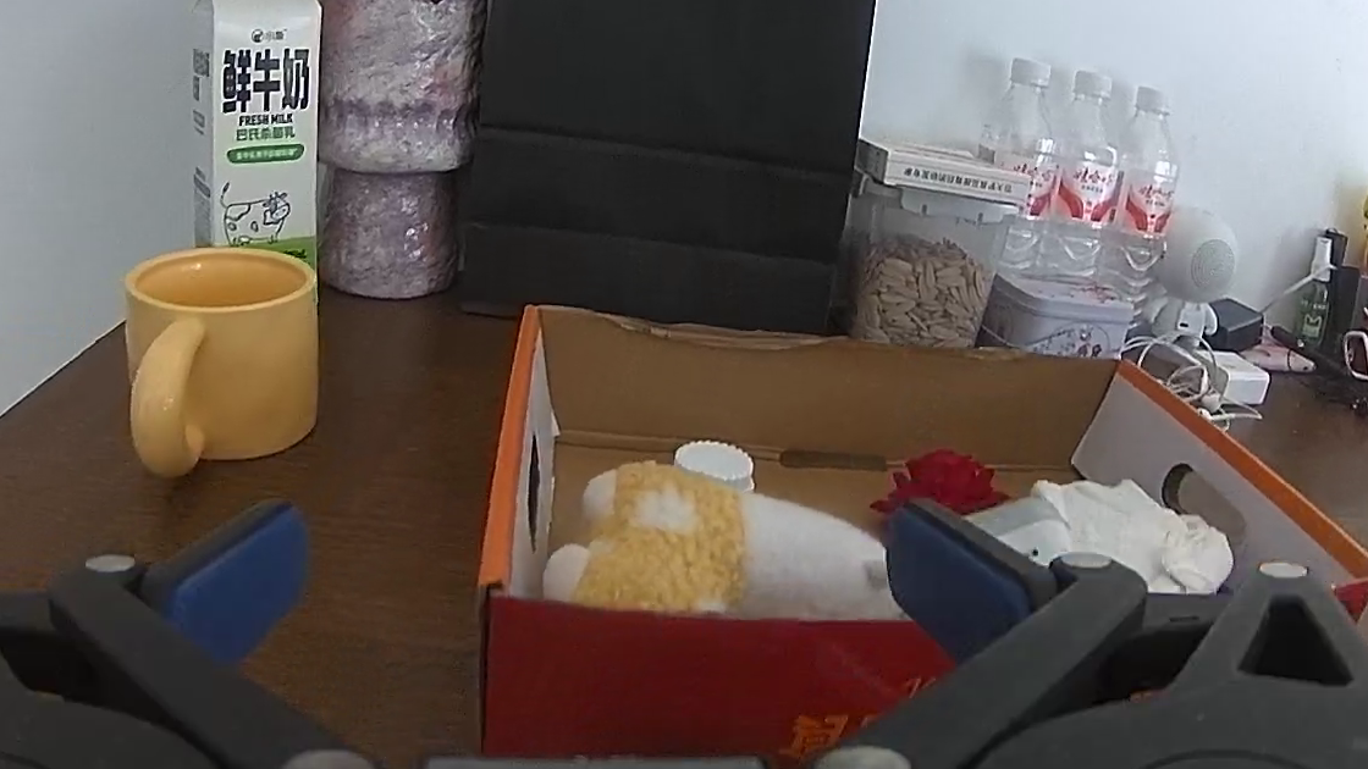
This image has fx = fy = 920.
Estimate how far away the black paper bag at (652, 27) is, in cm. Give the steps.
Actual size ≈ 25.1 cm
Opposite edges: (489, 7), (867, 55)
Apparent size = sqrt((867 - 489)^2 + (55 - 7)^2) = 381 px
Depth = focal length * actual size / apparent size = 920 * 25.1 / 381 = 60.6 cm
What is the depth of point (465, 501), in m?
0.393
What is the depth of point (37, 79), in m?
0.700
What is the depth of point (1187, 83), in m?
0.680
